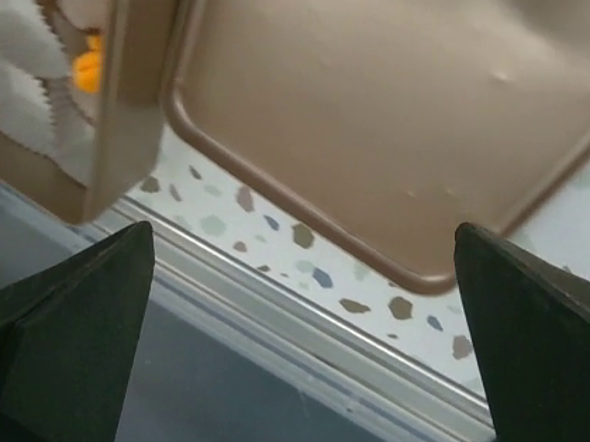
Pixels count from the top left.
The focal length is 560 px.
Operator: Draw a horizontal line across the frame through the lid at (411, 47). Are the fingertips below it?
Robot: Yes.
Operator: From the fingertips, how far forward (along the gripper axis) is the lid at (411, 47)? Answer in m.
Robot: Moving straight along its axis, the tool tip reaches the level of the lid at (411, 47) after 0.108 m.
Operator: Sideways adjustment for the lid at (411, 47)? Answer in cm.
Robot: Taken left-right from the claw, the lid at (411, 47) is located 4.5 cm right.
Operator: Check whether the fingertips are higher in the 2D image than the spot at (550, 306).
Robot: Yes.
